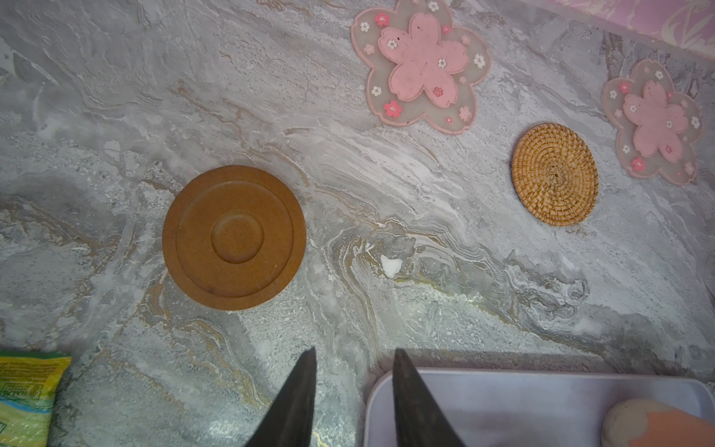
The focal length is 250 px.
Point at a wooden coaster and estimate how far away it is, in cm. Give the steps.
Position in the image: (234, 224)
Opposite edges: (162, 238), (305, 238)
Span in pixels = 305 - 162 = 143 px
Physical span ≈ 10.9 cm
Distance from the camera = focal length * physical span / span in pixels = 250 * 10.9 / 143 = 19.1 cm
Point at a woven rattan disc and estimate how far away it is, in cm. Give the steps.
Position in the image: (555, 174)
Opposite edges: (538, 125), (571, 224)
Span in pixels = sqrt((571 - 538)^2 + (224 - 125)^2) = 104 px
Physical span ≈ 10.6 cm
Distance from the camera = focal length * physical span / span in pixels = 250 * 10.6 / 104 = 25.5 cm
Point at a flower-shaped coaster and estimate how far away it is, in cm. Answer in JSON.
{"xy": [425, 56], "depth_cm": 26.5}
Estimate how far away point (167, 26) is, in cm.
22.2
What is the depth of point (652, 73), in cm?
32.3
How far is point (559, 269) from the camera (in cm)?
26.6
